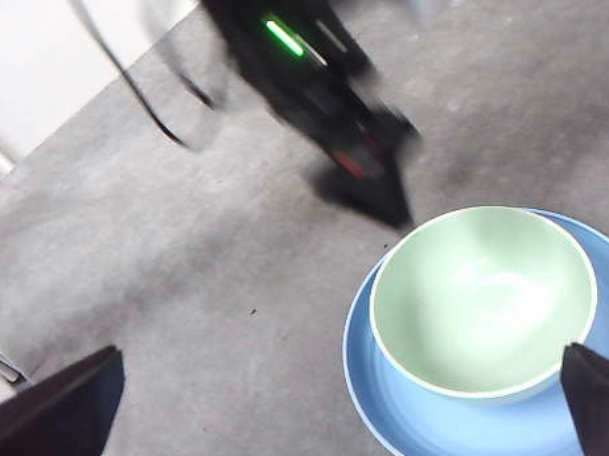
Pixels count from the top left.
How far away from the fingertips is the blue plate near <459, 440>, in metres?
The blue plate near <459, 440> is 0.28 metres away.

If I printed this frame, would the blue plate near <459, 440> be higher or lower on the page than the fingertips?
In the frame, the blue plate near <459, 440> appears lower than the fingertips.

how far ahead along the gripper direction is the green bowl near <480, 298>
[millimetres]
The green bowl near <480, 298> is 271 millimetres ahead.

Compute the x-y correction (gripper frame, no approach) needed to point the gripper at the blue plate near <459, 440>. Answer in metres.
Shift 0.07 metres to the right and 0.19 metres down.

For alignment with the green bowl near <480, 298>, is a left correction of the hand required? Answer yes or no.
No.

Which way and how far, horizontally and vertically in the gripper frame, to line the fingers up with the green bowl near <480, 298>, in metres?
Aligning the claw with the green bowl near <480, 298> in the gripper's frame takes 0.10 metres to the right and 0.13 metres down.

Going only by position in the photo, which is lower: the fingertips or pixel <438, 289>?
In the photo, the fingertips appear lower than pixel <438, 289>.

